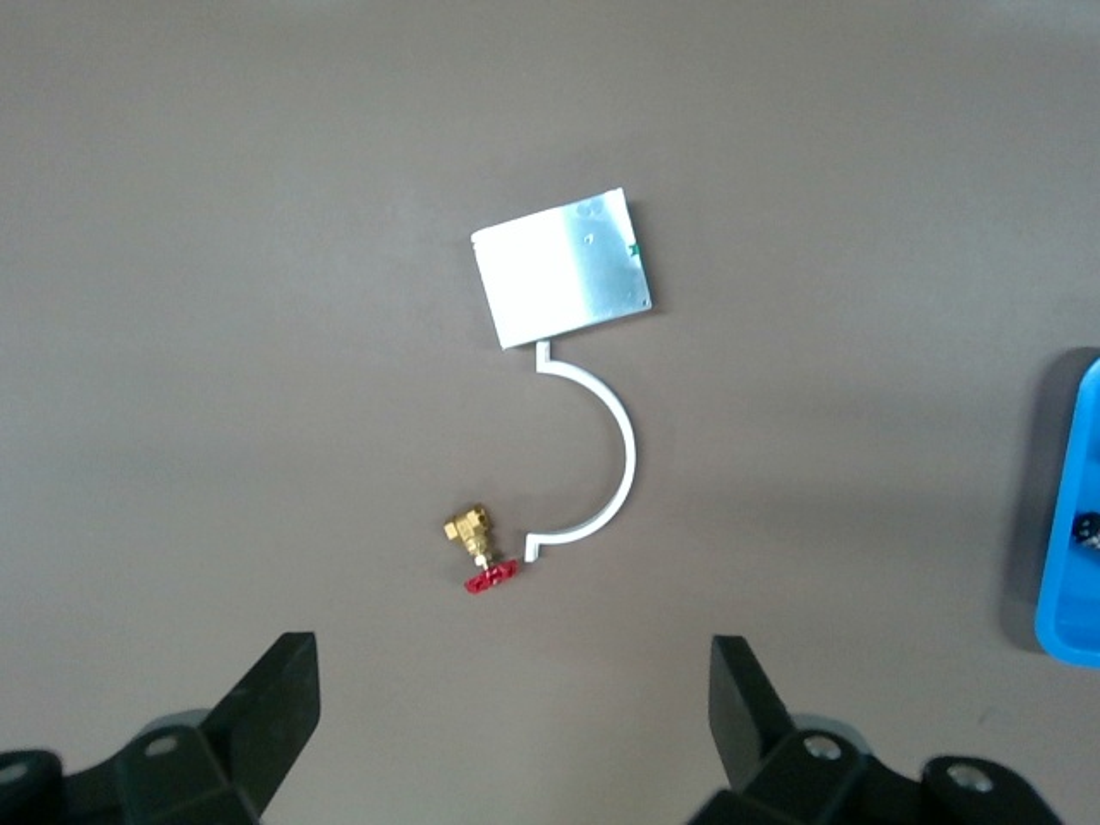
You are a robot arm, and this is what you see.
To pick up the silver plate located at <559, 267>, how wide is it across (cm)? 13.0 cm
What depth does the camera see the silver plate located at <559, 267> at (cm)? 54.9 cm
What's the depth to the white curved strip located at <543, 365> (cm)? 58.0 cm
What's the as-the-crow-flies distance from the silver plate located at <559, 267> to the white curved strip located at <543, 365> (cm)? 8.5 cm
